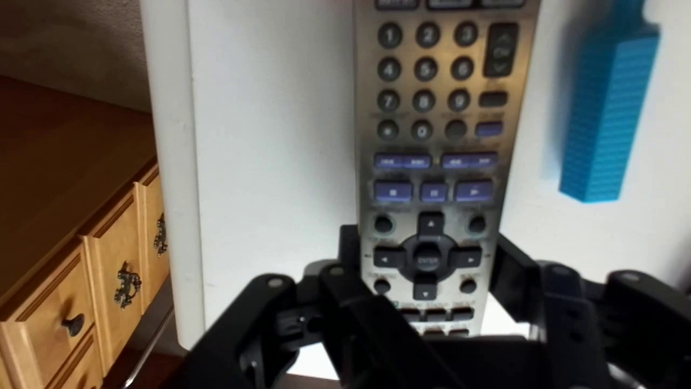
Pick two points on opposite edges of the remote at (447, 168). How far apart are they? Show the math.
Real span ≈ 4.7 cm
Endpoints: (358, 168), (509, 168)
Span in pixels = 509 - 358 = 151 px
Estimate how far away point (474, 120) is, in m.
0.115
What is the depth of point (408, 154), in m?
0.120
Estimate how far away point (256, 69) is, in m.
0.146
